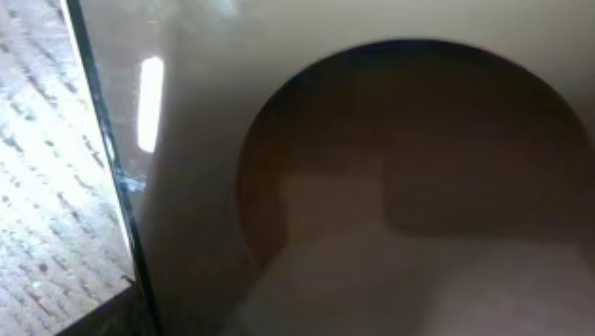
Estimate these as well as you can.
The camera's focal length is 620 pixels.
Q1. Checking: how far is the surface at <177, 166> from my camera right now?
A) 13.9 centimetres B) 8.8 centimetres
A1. B

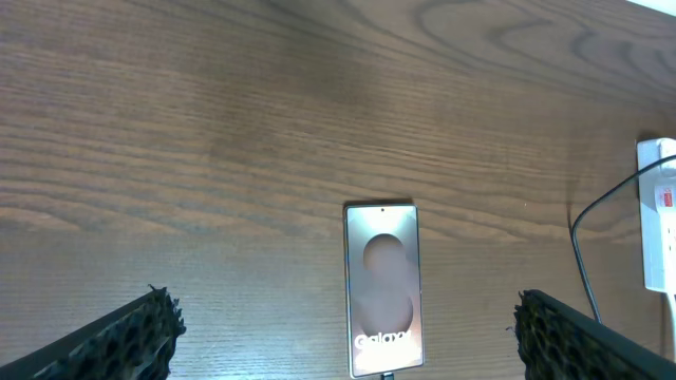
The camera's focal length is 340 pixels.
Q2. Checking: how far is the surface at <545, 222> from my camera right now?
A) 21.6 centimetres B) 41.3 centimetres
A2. B

